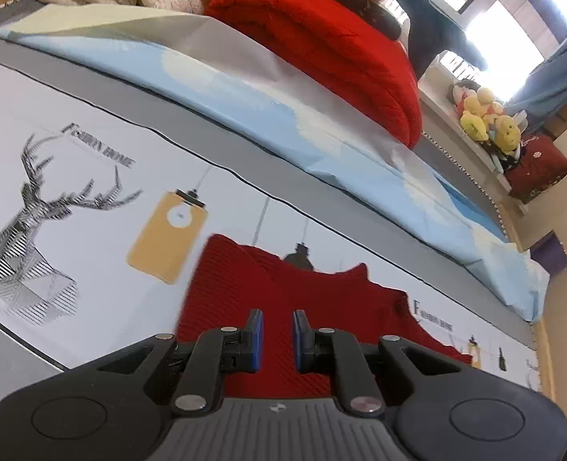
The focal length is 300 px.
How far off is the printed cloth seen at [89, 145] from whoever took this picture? Depth: 32.0 centimetres.
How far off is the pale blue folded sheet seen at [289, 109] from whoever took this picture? Depth: 57.1 centimetres.
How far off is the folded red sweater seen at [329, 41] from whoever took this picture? Depth: 49.0 centimetres.
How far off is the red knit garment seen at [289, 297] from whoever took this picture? Depth: 32.4 centimetres.
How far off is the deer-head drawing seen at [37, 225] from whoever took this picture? Depth: 23.6 centimetres.
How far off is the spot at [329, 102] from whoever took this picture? Depth: 59.9 centimetres.
